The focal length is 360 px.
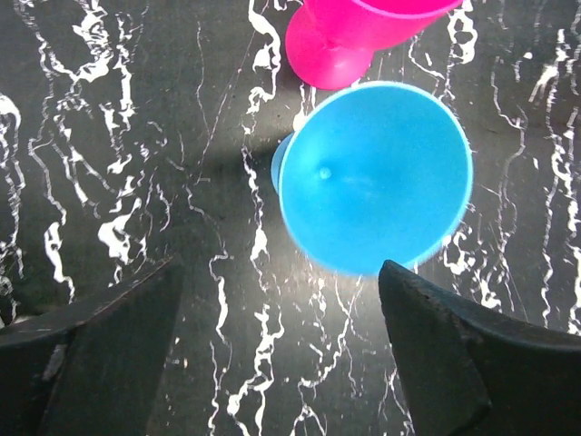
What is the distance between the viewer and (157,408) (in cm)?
33.8

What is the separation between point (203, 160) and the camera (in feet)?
0.994

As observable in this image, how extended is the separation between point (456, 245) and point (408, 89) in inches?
9.16

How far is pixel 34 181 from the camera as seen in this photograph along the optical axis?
295 millimetres

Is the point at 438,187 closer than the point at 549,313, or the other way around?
the point at 438,187

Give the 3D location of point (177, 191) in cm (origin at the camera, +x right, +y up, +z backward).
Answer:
(-9.2, 2.5, -30.6)

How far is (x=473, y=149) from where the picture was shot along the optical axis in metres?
0.319

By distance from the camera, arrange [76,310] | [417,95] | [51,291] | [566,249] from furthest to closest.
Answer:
[566,249] → [51,291] → [417,95] → [76,310]

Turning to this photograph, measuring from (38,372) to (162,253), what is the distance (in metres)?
0.258

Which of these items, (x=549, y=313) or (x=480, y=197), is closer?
(x=480, y=197)

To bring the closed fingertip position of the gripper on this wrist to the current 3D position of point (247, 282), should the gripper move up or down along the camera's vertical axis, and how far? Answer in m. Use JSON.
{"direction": "down", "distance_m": 0.038}

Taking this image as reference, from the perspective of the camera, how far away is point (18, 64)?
280mm

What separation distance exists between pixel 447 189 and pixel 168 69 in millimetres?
238

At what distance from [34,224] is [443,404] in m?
0.333

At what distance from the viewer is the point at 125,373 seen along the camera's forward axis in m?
0.098

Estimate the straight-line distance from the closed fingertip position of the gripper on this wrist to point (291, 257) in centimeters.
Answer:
17.4

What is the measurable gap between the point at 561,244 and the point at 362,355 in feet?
0.723

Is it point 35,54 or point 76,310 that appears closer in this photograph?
point 76,310

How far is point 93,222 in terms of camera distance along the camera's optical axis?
0.305 m

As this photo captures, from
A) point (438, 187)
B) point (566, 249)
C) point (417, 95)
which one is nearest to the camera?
point (417, 95)

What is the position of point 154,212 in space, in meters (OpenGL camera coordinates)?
(-0.112, 0.007, -0.307)

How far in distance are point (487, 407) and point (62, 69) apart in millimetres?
344

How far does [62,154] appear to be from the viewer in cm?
29.4

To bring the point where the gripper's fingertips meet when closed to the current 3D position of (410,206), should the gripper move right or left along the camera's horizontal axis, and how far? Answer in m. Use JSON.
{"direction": "right", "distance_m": 0.066}

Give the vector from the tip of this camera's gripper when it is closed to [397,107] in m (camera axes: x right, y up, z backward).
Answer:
(0.052, 0.069, -0.009)

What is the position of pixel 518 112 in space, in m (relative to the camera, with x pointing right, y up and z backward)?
(0.211, 0.097, -0.316)

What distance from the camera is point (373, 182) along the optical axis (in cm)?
21.7
